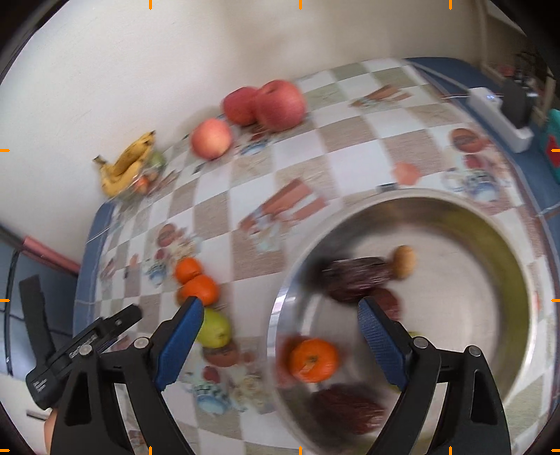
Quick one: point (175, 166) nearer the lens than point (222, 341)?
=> no
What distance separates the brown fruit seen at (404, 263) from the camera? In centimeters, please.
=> about 15.2 cm
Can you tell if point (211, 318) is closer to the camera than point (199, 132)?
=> yes
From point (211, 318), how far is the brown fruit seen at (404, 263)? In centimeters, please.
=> about 17.9 cm
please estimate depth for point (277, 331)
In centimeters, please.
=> about 16.6 cm
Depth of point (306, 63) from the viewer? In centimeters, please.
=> about 32.1 cm
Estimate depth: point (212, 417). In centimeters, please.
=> about 17.6 cm
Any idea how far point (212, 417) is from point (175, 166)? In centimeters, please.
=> about 45.6 cm
